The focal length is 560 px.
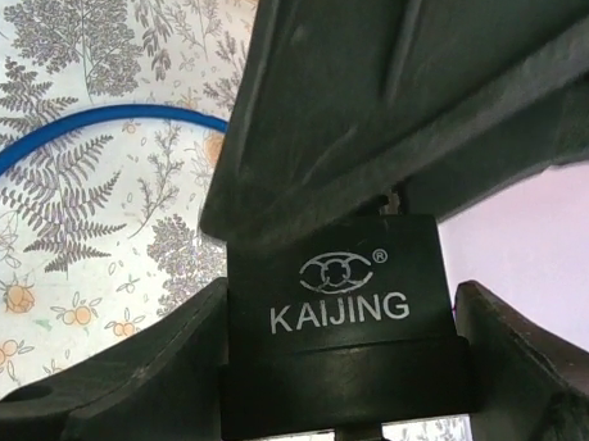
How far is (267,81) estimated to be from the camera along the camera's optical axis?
0.293 ft

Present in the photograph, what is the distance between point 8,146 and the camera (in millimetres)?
398

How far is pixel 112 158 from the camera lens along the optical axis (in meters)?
0.457

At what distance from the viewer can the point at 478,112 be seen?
0.267ft

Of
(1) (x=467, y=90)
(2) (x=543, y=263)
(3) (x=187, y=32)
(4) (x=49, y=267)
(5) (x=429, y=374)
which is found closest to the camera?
(1) (x=467, y=90)

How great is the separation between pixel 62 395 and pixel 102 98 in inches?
16.73

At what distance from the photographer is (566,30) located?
0.257ft

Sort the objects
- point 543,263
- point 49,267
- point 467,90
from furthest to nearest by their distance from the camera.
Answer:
point 543,263 → point 49,267 → point 467,90

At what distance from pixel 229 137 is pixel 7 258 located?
1.148 feet

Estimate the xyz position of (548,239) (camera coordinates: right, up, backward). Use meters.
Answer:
(0.328, -0.024, -0.685)

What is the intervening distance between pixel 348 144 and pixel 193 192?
1.406ft

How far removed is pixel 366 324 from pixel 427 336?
0.045 feet

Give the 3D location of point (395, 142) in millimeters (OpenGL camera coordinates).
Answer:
(16, 12, -85)

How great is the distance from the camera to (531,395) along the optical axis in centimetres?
7.8

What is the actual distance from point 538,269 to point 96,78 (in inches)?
21.97

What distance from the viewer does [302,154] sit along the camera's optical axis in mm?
88

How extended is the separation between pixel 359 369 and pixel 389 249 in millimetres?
28

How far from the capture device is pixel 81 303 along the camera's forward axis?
0.417 m

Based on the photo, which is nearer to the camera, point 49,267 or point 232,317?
point 232,317

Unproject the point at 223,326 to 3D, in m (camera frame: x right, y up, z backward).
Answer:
(-0.015, -0.023, -0.123)

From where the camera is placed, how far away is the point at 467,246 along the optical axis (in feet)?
2.513

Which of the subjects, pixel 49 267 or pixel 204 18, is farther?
pixel 204 18

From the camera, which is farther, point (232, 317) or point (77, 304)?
point (77, 304)
